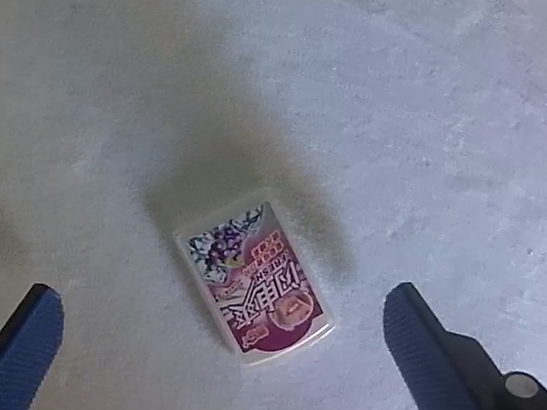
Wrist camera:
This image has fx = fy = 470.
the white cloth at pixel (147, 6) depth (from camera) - 0.13 metres.
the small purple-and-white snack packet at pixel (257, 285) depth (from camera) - 0.12 metres.
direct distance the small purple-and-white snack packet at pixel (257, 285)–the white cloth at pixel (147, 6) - 0.09 metres.
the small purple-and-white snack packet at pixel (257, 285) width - 0.03 metres.
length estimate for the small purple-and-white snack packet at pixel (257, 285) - 0.04 metres.
